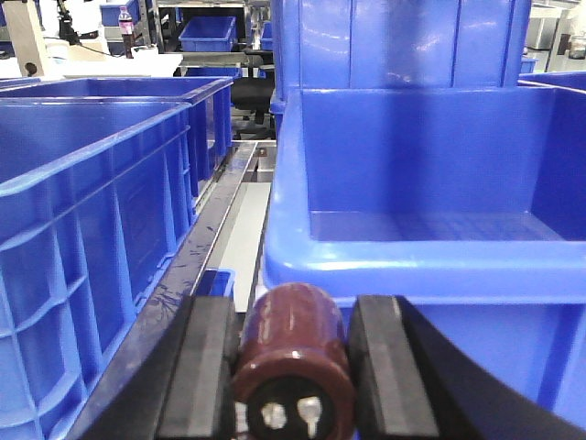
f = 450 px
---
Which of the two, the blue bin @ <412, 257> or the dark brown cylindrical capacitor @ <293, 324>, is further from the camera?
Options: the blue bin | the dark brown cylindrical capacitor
the blue bin
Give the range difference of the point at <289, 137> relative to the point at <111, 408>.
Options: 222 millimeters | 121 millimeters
222 millimeters
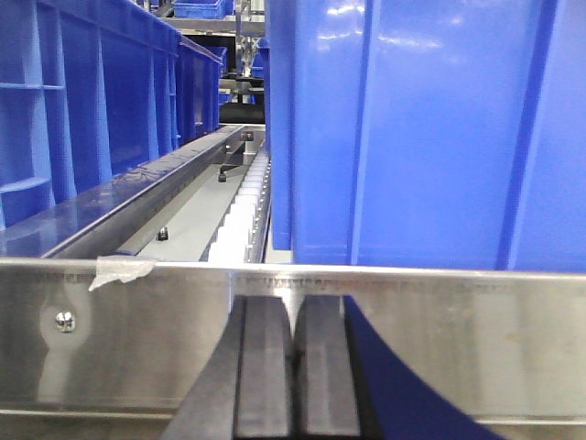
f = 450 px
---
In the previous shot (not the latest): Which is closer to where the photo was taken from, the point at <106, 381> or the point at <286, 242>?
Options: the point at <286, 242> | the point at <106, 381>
the point at <286, 242>
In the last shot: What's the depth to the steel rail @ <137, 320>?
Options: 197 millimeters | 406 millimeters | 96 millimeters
197 millimeters
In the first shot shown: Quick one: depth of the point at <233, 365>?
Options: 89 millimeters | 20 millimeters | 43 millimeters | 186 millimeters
89 millimeters
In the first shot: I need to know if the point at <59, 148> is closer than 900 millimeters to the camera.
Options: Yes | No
Yes
